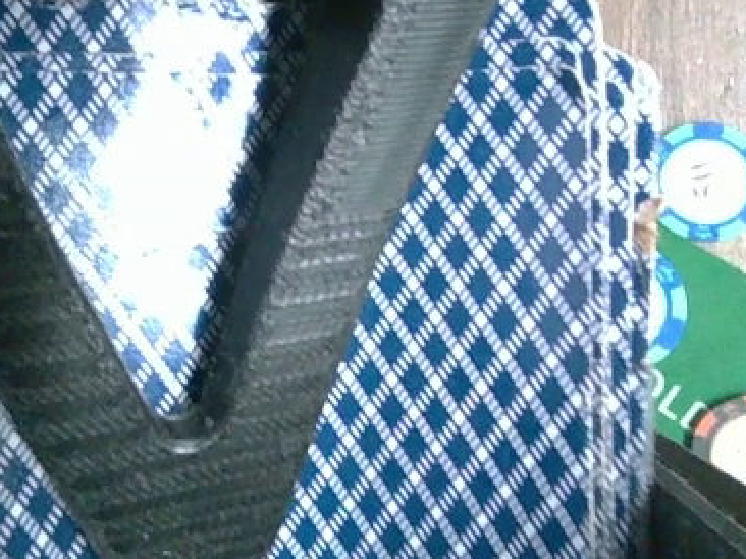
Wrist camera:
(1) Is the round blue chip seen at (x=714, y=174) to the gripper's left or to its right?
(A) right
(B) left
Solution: A
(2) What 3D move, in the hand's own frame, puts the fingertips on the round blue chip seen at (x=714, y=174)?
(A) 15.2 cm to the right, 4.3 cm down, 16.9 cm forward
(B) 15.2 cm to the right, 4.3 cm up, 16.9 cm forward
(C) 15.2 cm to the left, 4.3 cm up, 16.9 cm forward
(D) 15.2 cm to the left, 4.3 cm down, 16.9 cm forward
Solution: A
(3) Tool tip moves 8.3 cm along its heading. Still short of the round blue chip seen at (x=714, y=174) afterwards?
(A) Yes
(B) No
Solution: A
